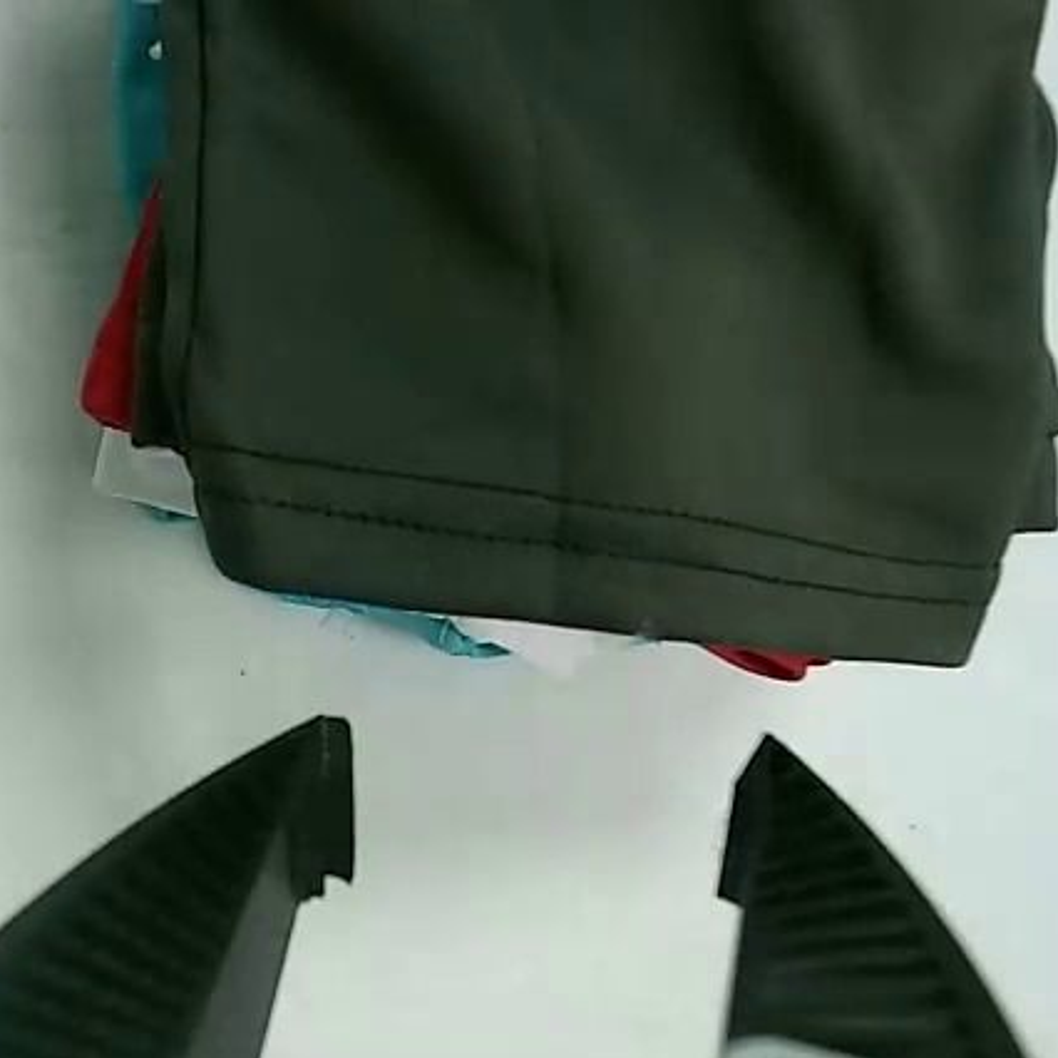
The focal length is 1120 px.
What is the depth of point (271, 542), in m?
0.148
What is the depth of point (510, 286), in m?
0.150
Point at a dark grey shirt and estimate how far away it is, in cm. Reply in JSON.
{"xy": [612, 271], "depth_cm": 15.0}
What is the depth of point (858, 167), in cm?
17.3
